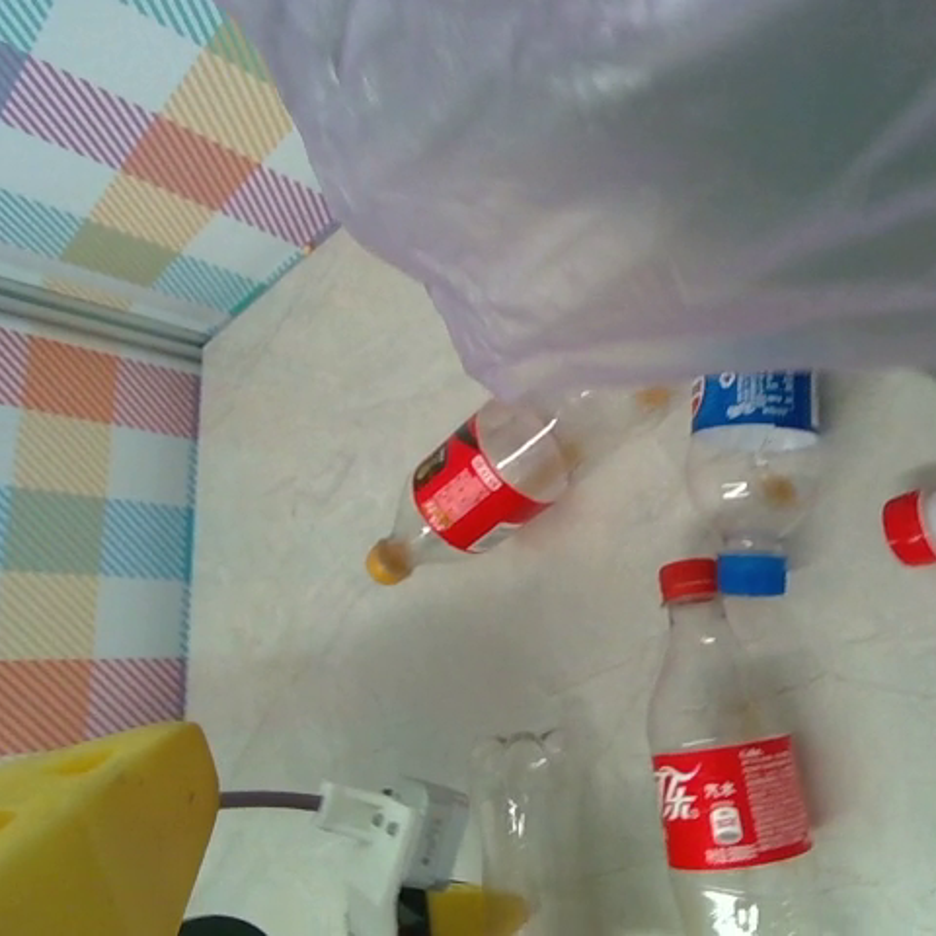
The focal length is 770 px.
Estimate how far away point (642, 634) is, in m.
0.416
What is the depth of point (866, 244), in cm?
8.4
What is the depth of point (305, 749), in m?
0.624
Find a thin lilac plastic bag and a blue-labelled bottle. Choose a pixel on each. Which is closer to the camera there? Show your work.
Thin lilac plastic bag: at (630, 190), depth ≈ 7.8 cm
Blue-labelled bottle: at (755, 420), depth ≈ 33.1 cm
Compare the depths: 7.8 < 33.1
Closer to the camera: thin lilac plastic bag
